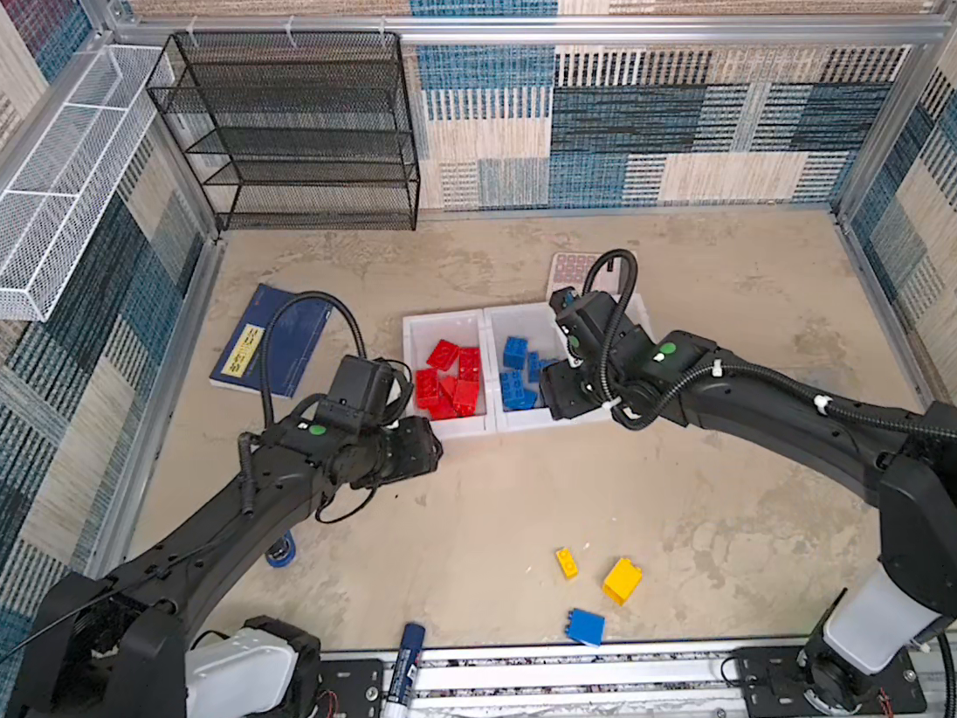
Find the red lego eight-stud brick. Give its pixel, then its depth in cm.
(464, 397), 95.2 cm
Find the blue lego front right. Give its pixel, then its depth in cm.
(582, 624), 79.5 cm
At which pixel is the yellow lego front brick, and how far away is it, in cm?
(621, 583), 80.4 cm
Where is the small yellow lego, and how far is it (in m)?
(568, 562), 0.825 m
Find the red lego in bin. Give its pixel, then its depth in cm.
(441, 355), 100.9 cm
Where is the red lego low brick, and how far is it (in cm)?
(470, 371), 99.6 cm
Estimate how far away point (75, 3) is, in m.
0.90
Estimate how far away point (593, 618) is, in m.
0.81
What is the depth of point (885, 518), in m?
0.47
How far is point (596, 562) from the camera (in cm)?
84.3
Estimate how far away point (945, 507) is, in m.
0.45
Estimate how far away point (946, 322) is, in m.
1.00
